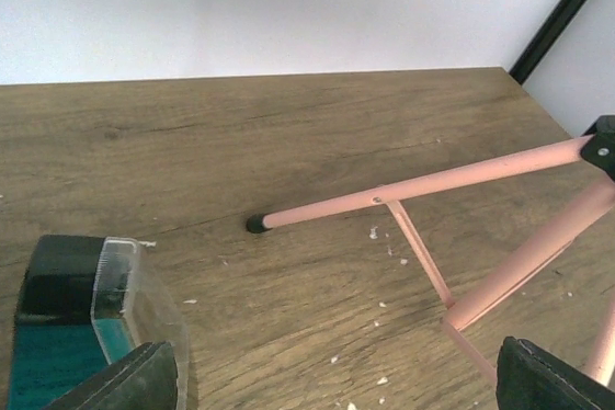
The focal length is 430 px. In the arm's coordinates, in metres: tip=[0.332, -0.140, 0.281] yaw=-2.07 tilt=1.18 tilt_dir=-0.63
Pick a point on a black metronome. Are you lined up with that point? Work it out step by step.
Black metronome: at (83, 306)
Spot straight below the gripper: below the image
Gap right in the image ≈ -0.075 m
Gap up in the image ≈ 0.040 m
Image right, in the arm's axes = (cos(yaw), sin(yaw)) = (cos(-2.07), sin(-2.07)) = (-0.479, -0.878)
Image up, in the arm's axes = (-sin(yaw), cos(yaw)) = (0.878, -0.479)
Move = gap right × image right + gap up × image up = -0.075 × (-0.479, -0.878) + 0.040 × (0.878, -0.479) = (0.071, 0.047) m
New position = tip + move = (0.332, -0.140) + (0.071, 0.047) = (0.403, -0.093) m
Distance to move = √(0.071² + 0.047²) = 0.085 m
Lined up (within 0.02 m)? 0.085 ≥ 0.02, so no
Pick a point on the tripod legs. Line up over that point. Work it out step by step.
Tripod legs: at (441, 179)
Spot straight below the gripper: below the image
Gap right in the image ≈ 0.101 m
Gap up in the image ≈ 0.172 m
Image right, in the arm's axes = (cos(yaw), sin(yaw)) = (cos(-2.07), sin(-2.07)) = (-0.479, -0.878)
Image up, in the arm's axes = (-sin(yaw), cos(yaw)) = (0.878, -0.479)
Move = gap right × image right + gap up × image up = 0.101 × (-0.479, -0.878) + 0.172 × (0.878, -0.479) = (0.103, -0.171) m
New position = tip + move = (0.332, -0.140) + (0.103, -0.171) = (0.435, -0.311) m
Distance to move = √(0.103² + (-0.171)²) = 0.200 m
Lined up already (within 0.02 m)? 0.200 ≥ 0.02, so no
